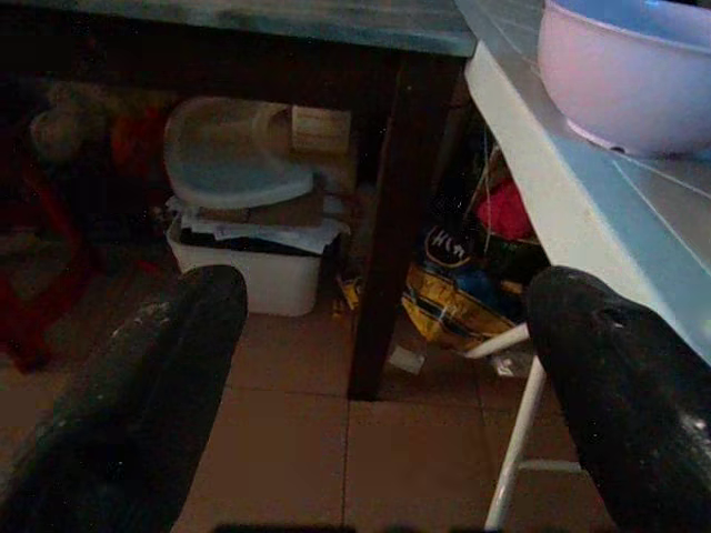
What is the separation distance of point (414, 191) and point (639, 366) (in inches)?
19.75

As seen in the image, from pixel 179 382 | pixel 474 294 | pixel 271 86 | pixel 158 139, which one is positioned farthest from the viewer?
pixel 158 139

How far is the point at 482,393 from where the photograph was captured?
928 mm

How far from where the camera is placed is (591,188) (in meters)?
0.23

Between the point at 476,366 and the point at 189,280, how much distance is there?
0.95 meters

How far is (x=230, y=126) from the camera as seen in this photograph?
103.1cm

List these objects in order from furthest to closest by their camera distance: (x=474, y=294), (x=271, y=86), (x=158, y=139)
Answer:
(x=158, y=139)
(x=474, y=294)
(x=271, y=86)

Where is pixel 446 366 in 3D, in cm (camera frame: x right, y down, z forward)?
(18.4, 21.8, 96.2)

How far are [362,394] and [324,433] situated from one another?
0.339 feet

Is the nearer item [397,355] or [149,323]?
[149,323]

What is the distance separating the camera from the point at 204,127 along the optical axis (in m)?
1.01

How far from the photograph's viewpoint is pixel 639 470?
6.2cm

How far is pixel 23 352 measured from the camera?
83.1 cm

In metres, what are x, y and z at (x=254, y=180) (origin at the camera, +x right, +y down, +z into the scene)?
(-0.209, -0.169, 0.903)

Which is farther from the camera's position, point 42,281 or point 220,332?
point 42,281

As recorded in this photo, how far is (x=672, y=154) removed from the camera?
24.6 centimetres

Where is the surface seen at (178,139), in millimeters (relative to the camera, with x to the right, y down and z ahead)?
(-385, -267, 957)

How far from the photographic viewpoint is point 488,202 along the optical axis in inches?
36.97

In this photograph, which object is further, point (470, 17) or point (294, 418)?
point (294, 418)

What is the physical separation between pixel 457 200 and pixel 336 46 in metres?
0.64

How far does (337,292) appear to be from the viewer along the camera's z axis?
1040mm

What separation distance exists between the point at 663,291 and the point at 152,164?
104.9cm

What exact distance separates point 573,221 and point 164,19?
395 millimetres
